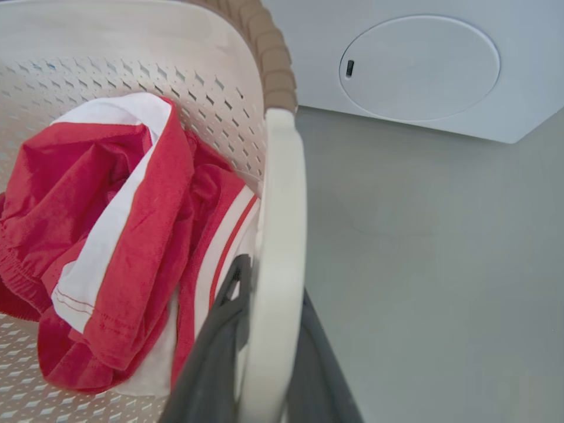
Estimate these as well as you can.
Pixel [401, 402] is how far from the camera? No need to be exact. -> around 19cm
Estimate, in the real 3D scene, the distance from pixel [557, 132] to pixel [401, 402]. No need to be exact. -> around 22cm
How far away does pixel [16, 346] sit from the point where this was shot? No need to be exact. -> around 18cm
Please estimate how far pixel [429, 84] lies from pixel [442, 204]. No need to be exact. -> around 8cm
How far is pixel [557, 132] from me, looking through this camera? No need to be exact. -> around 21cm
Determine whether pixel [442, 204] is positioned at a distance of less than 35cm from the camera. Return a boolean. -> true
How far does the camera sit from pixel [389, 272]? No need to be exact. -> around 21cm
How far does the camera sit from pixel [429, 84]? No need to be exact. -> around 21cm
